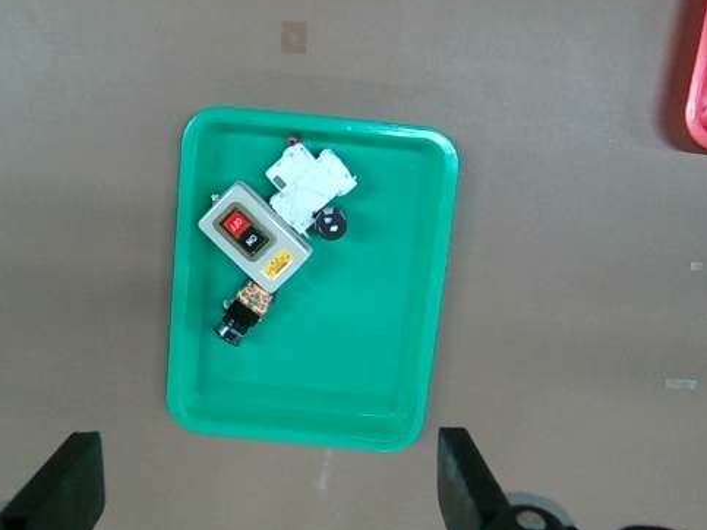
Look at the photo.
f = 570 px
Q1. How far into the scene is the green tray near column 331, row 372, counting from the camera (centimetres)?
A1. The green tray lies at roughly 59.8 cm from the camera.

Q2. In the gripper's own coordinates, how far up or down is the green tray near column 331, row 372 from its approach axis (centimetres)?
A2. The TCP, moving up or down in the gripper frame to center on the green tray near column 331, row 372, needs to go 13.0 cm down.

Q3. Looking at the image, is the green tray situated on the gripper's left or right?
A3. From the hand's current position, the green tray is to the right.

